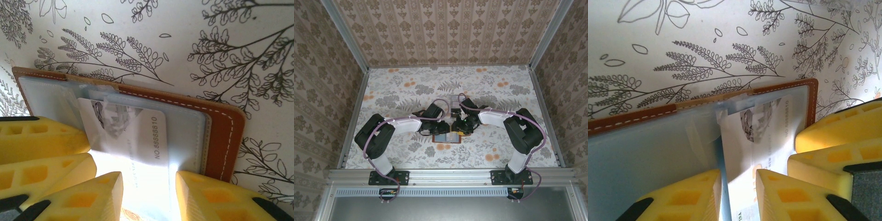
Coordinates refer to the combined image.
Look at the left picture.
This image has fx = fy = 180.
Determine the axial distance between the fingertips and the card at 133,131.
0.009 m
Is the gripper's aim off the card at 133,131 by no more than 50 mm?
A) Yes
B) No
A) Yes
